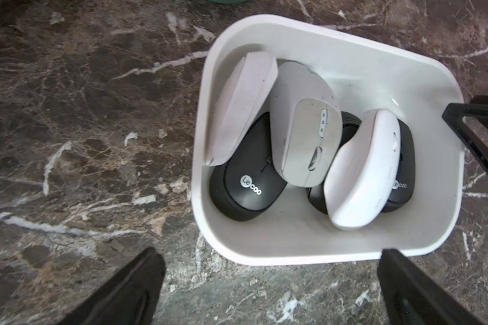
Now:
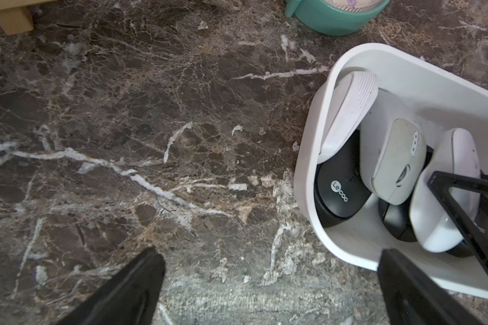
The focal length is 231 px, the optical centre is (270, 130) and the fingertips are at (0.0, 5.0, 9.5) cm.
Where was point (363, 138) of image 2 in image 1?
[272, 123]
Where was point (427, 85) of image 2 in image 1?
[336, 51]
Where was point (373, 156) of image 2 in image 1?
[279, 146]
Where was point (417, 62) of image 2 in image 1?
[315, 30]
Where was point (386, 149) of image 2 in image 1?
[291, 138]
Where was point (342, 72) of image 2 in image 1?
[231, 56]
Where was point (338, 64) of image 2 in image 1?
[213, 49]
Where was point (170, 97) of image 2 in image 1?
[33, 118]
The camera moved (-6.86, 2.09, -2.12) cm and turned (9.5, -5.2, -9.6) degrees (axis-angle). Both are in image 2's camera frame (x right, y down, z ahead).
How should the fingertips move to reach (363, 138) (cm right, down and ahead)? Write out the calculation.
In image 1: (272, 123)
Lens distortion: small
Without the rotation = (272, 123) rotated by (-9.5, 5.2, 9.6) degrees = (291, 164)
Parallax in x = 291 − 363 = -72 px
Pixels from centre = 291 − 270 = 21 px
Depth = (focal length × move right − pixels from centre × move ahead) ÷ parallax = (231 × (-6.86) − 21 × (-2.12)) ÷ (-72) = (-1584.66 − (-44.52)) ÷ (-72) = -1540.14 ÷ (-72) = 21.4 cm
Right of the camera = (x − centre x) × depth ÷ focal length = (363 − 270) × 21.4 ÷ 231 = 8.6 cm
Down from the camera = (y − centre y) × depth ÷ focal length = (138 − 130) × 21.4 ÷ 231 = 0.7 cm
From the fingertips = (right, down, depth) − fingertips = (8.6, 0.7, 21.4) − (0.0, 5.0, 9.5) = (8.6, -4.3, 11.9) cm
Would closing now pinch that exact spot? no
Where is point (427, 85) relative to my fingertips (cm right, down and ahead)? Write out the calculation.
In image 1: (336, 51)
Lens distortion: small
Without the rotation = (336, 51) rotated by (-9.5, 5.2, 9.6) degrees = (365, 103)
Parallax in x = 365 − 427 = -62 px
Pixels from centre = 365 − 270 = 95 px
Depth = (focal length × move right − pixels from centre × move ahead) ÷ parallax = (231 × (-6.86) − 95 × (-2.12)) ÷ (-62) = (-1584.66 − (-201.4)) ÷ (-62) = -1383.26 ÷ (-62) = 22.3 cm
Right of the camera ≈ 15.2 cm
Down from the camera ≈ -4.1 cm
From the fingertips = (right, down, depth) − fingertips = (15.2, -4.1, 22.3) − (0.0, 5.0, 9.5) = (15.2, -9.1, 12.8) cm
Would closing now pinch that exact spot? no
